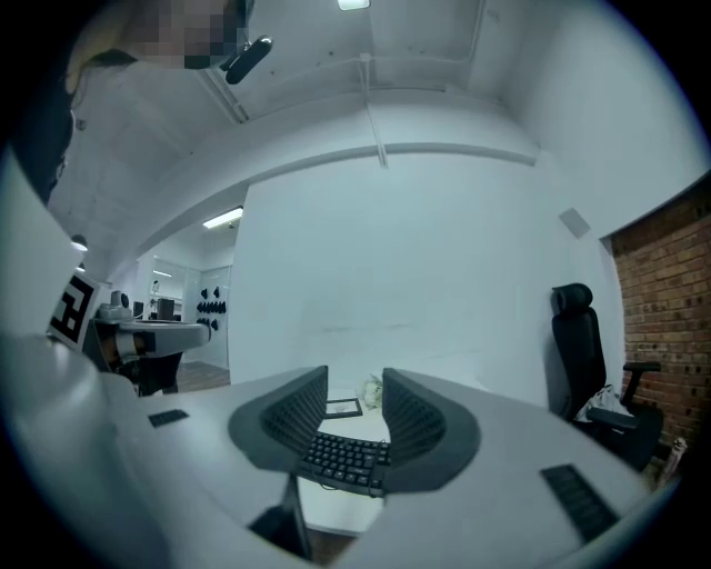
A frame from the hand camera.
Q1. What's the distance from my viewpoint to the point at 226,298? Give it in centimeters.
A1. approx. 283.9 cm

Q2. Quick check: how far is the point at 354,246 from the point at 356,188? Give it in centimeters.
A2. approx. 37.4 cm

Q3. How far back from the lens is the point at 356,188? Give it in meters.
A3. approx. 0.902 m

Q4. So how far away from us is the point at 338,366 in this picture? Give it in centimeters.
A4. approx. 73.3 cm

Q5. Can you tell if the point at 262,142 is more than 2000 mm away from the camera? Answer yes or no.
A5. no

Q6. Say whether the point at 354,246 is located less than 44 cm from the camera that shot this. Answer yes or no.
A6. no

